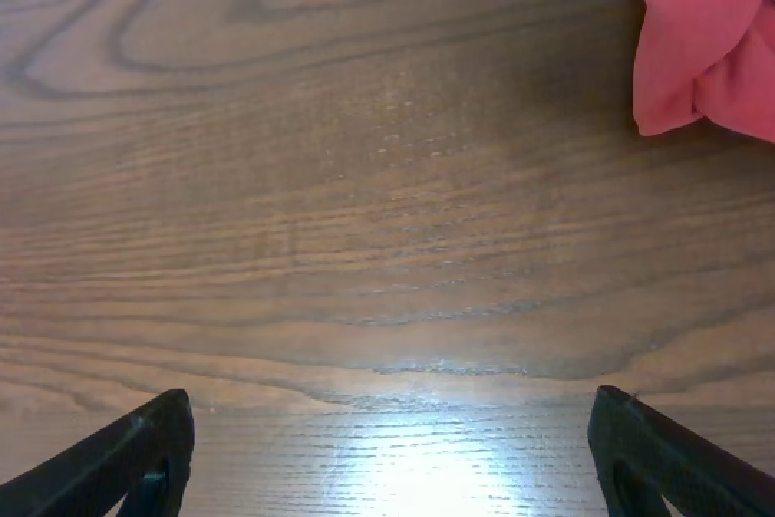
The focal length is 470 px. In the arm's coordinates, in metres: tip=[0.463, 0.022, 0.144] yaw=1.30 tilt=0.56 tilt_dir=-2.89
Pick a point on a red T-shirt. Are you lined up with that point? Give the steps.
Red T-shirt: pixel (715, 72)
Spot straight below the gripper: (475, 338)
Offset right in the picture: about 0.101 m
Offset up in the picture: about 0.115 m
Picture right, in the arm's axes = (cos(yaw), sin(yaw)) = (cos(1.30), sin(1.30)) = (0.267, 0.964)
Picture up, in the arm's axes = (-sin(yaw), cos(yaw)) = (-0.964, 0.267)
Move = offset right * picture right + offset up * picture up = 0.101 * (0.267, 0.964) + 0.115 * (-0.964, 0.267) = (-0.084, 0.128) m
Target = tip + move = (0.463, 0.022) + (-0.084, 0.128) = (0.379, 0.150) m
Length of the move = sqrt((-0.084)^2 + 0.128^2) = 0.153 m
Lined up (within 0.02 m)? 0.153 >= 0.02, so no
